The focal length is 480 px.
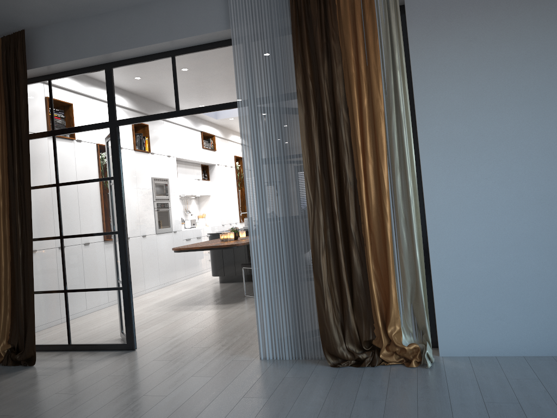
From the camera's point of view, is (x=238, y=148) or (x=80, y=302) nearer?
(x=80, y=302)

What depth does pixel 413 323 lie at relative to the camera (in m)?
3.52

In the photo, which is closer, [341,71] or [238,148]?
[341,71]

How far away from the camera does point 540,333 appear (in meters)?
3.35

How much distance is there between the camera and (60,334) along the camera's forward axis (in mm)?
4700

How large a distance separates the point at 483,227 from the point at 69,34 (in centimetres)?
392

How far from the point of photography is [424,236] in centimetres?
377

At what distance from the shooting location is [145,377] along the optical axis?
3.65 m

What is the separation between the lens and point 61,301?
15.4ft

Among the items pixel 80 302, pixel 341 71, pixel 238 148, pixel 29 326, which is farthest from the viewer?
pixel 238 148

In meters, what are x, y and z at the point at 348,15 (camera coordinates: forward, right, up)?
(3.63, 0.53, 1.36)

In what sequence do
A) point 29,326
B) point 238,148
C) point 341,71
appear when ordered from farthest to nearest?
point 238,148, point 29,326, point 341,71

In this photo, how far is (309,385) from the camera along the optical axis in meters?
3.20

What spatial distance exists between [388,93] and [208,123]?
7.89m

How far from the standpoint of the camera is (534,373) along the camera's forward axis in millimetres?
3057

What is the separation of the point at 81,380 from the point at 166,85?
2570 mm

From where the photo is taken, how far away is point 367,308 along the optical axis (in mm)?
3549

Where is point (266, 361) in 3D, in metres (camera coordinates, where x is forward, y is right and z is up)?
(3.78, -0.10, -1.29)

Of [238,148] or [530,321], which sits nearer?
[530,321]

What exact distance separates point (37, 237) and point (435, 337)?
3821 millimetres

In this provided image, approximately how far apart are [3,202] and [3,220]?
0.16 meters

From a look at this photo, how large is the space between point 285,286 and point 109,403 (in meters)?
1.49

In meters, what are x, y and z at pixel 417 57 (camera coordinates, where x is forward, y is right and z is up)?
(3.59, 1.03, 1.03)
